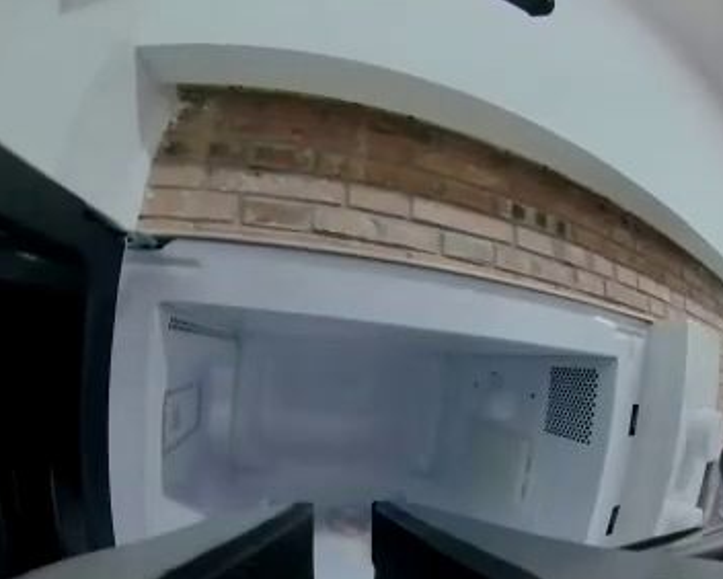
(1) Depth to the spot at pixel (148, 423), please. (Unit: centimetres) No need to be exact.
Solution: Approx. 11 cm.
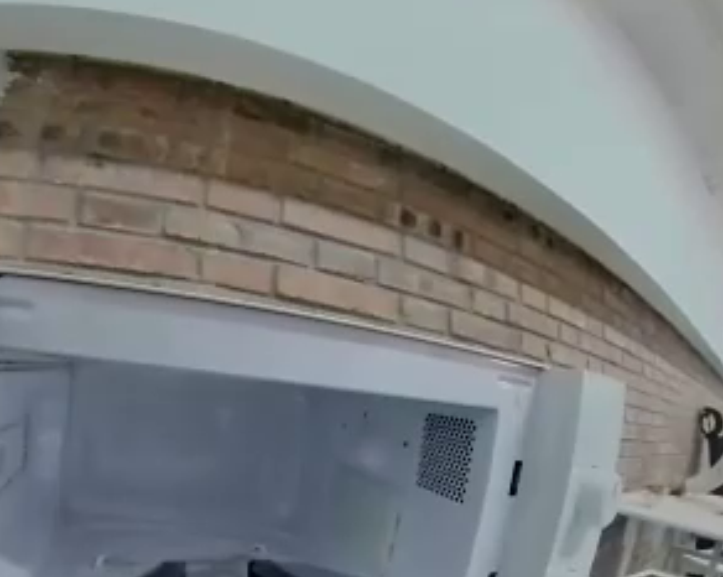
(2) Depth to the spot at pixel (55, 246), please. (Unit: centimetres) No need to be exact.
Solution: Approx. 39 cm.
